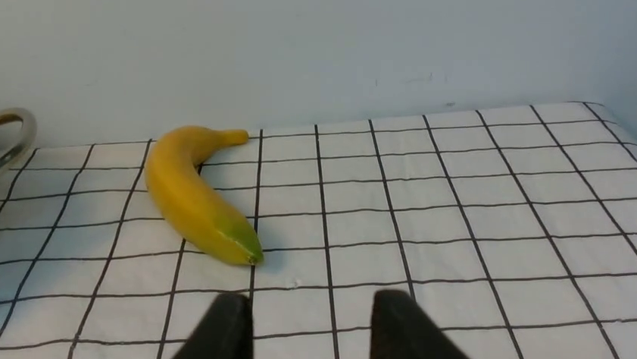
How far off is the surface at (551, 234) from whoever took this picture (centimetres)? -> 39.3
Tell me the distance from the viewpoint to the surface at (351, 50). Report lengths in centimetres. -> 50.1
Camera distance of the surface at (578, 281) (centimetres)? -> 36.0
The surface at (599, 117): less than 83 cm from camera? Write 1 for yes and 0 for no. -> 1
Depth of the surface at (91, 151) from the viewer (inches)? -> 20.0
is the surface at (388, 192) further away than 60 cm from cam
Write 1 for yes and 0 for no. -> 0
